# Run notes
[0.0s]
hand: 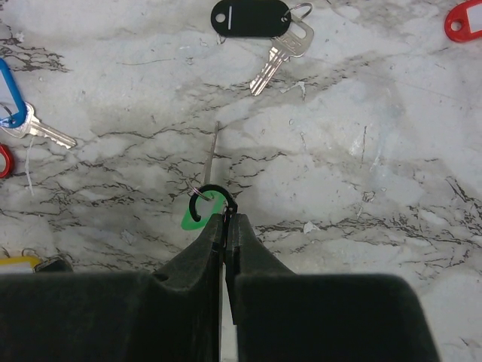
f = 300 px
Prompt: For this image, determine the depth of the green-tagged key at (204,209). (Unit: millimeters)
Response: About 163mm from the camera.

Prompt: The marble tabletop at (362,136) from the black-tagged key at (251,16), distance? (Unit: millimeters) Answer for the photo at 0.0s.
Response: About 101mm.

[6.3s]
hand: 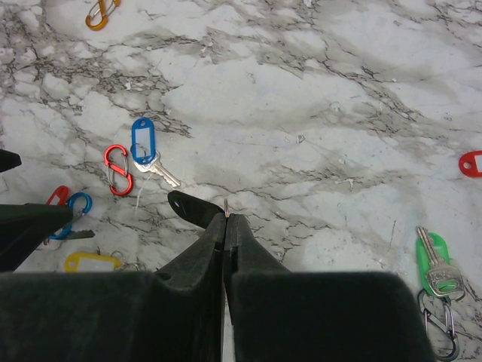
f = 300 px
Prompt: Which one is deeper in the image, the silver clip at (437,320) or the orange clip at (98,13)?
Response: Looks like the orange clip.

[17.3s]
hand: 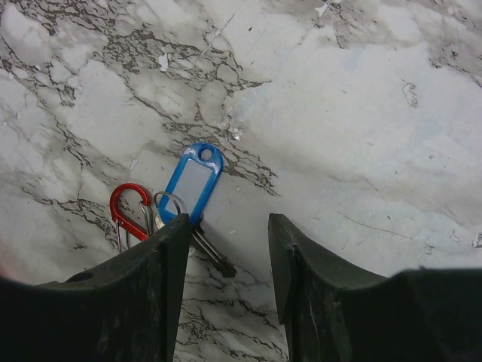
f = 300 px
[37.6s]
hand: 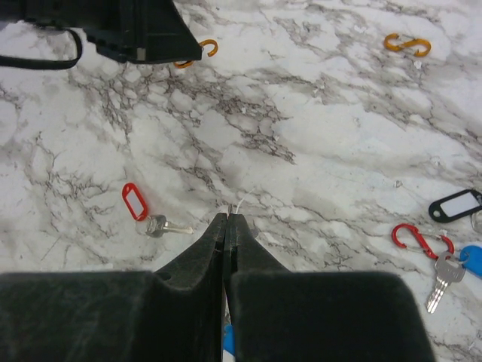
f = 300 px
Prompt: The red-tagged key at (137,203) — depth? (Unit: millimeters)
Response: About 326mm from the camera.

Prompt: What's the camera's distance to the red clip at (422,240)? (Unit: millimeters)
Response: Estimated at 260mm.

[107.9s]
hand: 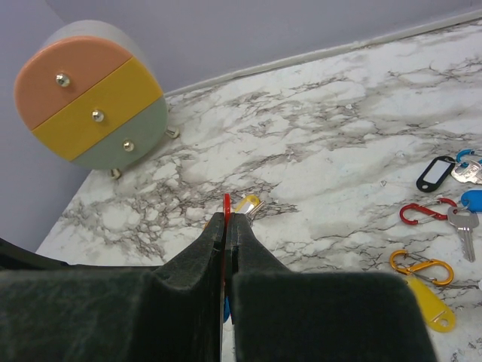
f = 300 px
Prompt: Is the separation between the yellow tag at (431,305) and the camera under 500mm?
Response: Yes

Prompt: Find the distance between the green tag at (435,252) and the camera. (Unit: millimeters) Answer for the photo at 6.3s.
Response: Close to 232mm.

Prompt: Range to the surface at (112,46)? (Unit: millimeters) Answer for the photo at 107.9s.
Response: Roughly 473mm from the viewpoint.

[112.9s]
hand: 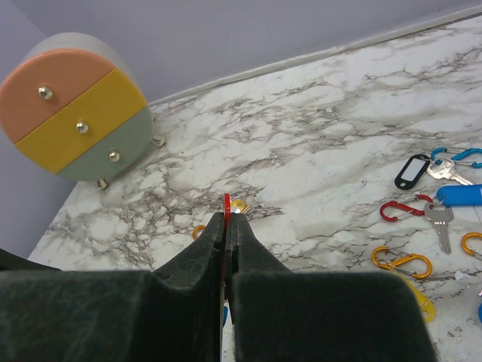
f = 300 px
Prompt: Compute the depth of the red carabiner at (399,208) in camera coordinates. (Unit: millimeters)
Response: That's 312mm.

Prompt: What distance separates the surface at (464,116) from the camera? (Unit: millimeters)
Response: 342mm or so.

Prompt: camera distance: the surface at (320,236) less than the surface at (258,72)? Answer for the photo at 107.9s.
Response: Yes

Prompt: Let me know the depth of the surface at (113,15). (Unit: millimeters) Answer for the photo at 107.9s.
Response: 659mm.

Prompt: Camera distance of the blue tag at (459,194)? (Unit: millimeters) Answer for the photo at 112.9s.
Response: That's 285mm.

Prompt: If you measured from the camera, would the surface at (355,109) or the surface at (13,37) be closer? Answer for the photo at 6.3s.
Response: The surface at (355,109) is closer to the camera.

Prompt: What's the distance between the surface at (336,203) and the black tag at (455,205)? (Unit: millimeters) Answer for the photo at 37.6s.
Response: Roughly 105mm.

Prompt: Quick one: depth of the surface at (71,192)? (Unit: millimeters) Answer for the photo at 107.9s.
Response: The camera is 713mm from the surface at (71,192).

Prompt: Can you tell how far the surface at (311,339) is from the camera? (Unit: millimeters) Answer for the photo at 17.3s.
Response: It's about 68mm away.

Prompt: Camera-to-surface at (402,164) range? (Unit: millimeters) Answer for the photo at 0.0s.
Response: Somewhere near 188mm.

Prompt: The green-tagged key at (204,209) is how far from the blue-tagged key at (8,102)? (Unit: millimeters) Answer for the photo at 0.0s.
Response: They're about 152mm apart.

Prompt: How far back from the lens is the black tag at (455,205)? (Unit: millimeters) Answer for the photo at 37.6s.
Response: The camera is 268mm from the black tag at (455,205).

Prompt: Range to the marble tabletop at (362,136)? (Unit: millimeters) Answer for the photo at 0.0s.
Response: 187mm from the camera.

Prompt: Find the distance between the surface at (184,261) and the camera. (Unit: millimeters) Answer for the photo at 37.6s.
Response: The depth is 86mm.

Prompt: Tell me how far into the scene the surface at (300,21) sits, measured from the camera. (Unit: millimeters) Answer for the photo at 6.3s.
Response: Around 300mm.

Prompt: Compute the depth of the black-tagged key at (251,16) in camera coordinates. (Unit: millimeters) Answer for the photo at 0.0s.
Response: Maybe 180mm.

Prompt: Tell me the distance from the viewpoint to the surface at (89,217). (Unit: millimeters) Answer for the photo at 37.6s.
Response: About 333mm from the camera.

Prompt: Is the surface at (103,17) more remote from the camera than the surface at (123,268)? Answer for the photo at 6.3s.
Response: Yes

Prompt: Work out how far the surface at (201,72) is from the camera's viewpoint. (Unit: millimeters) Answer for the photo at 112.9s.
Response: Maybe 693mm.

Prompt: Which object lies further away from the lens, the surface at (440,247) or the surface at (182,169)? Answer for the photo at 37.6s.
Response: the surface at (182,169)

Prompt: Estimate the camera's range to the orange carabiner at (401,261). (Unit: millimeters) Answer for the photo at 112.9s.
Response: Around 276mm.

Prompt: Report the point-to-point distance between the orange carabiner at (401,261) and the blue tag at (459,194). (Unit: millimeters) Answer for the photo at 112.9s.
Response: ~88mm

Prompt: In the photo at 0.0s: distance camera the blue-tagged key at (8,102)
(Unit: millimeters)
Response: Close to 193mm.

